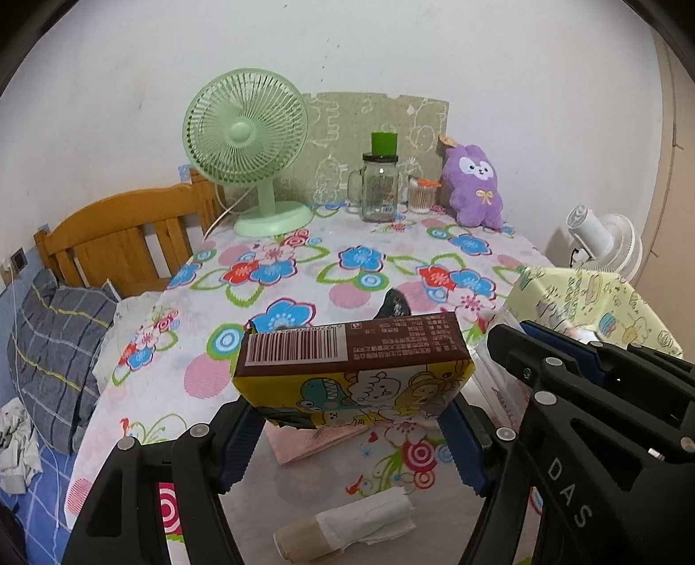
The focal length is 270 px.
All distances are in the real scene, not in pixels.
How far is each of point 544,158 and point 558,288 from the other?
2.065 ft

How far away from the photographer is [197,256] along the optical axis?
457 mm

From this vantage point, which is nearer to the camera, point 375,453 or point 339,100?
point 375,453

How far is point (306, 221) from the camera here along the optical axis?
0.559 meters

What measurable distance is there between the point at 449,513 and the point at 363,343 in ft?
0.564

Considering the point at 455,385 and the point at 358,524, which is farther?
the point at 358,524

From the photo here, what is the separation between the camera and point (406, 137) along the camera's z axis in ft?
1.924

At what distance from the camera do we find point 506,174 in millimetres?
630

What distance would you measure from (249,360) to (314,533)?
0.471 feet

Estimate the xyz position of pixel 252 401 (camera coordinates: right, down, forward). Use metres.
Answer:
(-0.032, 0.039, 0.081)

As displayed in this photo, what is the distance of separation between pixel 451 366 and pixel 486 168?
0.630m

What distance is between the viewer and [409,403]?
0.086 metres

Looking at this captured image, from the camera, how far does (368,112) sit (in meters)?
0.552

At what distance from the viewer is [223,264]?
0.430m

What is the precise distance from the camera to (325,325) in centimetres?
8.2

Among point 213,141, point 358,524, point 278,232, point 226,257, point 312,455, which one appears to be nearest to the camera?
point 358,524

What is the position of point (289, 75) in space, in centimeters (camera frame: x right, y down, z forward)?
(-13.3, -47.8, 48.7)

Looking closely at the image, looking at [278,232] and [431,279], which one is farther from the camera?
[278,232]

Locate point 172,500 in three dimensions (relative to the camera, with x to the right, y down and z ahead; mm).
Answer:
(-141, 167, 131)

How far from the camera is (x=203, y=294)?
360 millimetres

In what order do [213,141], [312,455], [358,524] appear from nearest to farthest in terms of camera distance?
1. [358,524]
2. [312,455]
3. [213,141]

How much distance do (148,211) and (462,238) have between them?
31.10 inches

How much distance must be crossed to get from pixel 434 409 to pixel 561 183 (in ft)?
2.999
